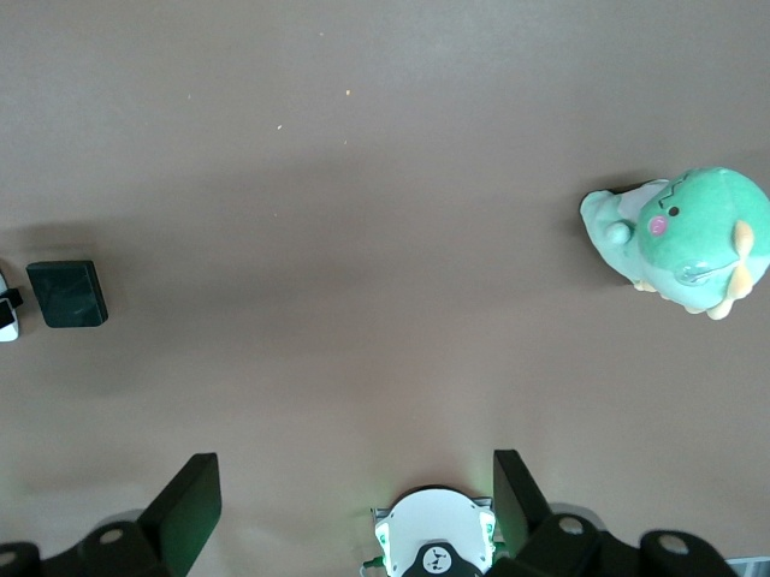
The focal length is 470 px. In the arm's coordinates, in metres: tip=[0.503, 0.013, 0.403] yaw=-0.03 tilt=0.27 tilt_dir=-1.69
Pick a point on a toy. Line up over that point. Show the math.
Toy: at (688, 237)
Spot straight below the gripper: (383, 209)
Error right in the picture ≈ 0.257 m
Error up in the picture ≈ 0.011 m, ignoring height (the point only appears below the landing spot because of the viewpoint)
Picture right, in the arm's axes = (cos(yaw), sin(yaw)) = (cos(-0.03), sin(-0.03)) = (1.000, -0.030)
Picture up, in the arm's axes = (-sin(yaw), cos(yaw)) = (0.030, 1.000)
Move = error right × picture right + error up × picture up = 0.257 × (1.000, -0.030) + 0.011 × (0.030, 1.000) = (0.257, 0.003) m
Target = tip + move = (0.503, 0.013) + (0.257, 0.003) = (0.760, 0.016) m
Distance to move = √(0.257² + 0.003²) = 0.257 m
Lined up before the move (within 0.02 m)? 0.257 ≥ 0.02, so no
